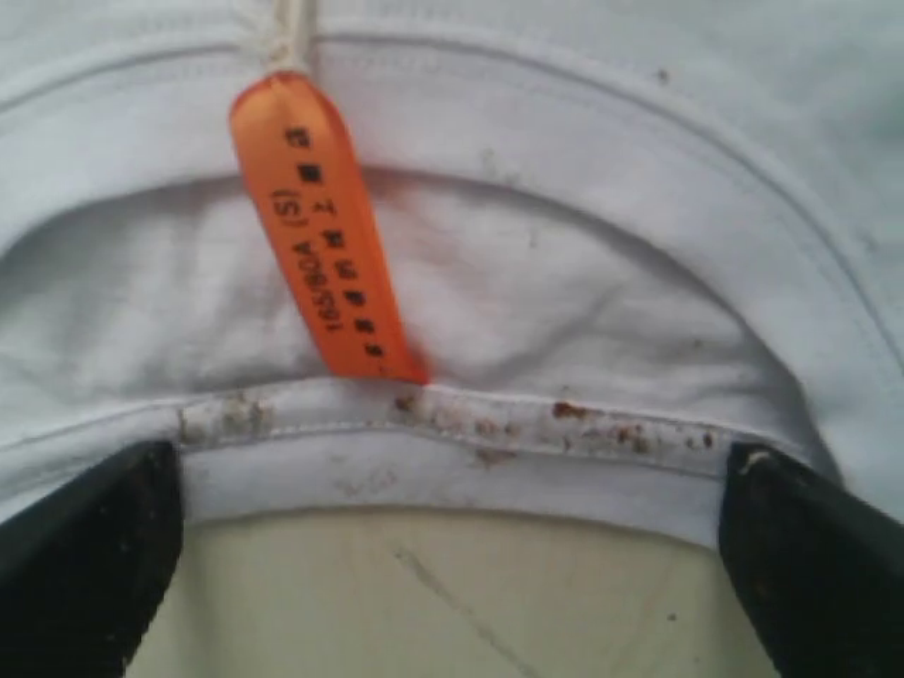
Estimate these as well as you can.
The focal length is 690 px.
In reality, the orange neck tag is 14 mm wide.
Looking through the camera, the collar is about 115 mm away.
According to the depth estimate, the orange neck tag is 95 mm from the camera.
